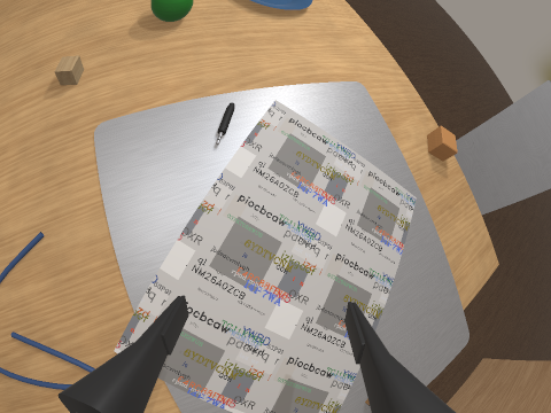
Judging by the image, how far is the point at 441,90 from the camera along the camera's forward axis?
1.95 metres

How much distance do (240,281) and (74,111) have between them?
0.803 feet

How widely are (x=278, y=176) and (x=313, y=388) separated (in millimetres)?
207

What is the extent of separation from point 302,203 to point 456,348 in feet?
0.92

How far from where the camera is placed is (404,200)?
306 millimetres

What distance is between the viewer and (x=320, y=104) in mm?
311

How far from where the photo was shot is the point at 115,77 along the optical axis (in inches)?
9.72

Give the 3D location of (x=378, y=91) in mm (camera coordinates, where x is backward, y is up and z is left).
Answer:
(-359, 170, -150)

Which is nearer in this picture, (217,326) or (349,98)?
(217,326)

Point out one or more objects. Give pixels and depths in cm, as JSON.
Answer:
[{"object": "ball", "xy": [171, 9], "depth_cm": 25.7}, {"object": "plug", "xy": [225, 122], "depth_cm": 25.7}, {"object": "block", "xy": [442, 143], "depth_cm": 32.4}, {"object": "cube", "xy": [69, 70], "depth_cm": 20.8}]

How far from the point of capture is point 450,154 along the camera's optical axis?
337 mm

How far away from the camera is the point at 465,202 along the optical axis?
35.1cm

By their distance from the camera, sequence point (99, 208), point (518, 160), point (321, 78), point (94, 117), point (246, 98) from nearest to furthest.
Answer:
point (99, 208) < point (94, 117) < point (246, 98) < point (321, 78) < point (518, 160)

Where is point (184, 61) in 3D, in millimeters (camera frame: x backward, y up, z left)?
(-278, 169, 108)

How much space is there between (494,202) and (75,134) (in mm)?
1501

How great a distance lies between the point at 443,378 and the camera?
1.15 m

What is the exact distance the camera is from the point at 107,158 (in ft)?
0.72

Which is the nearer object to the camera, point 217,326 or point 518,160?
point 217,326
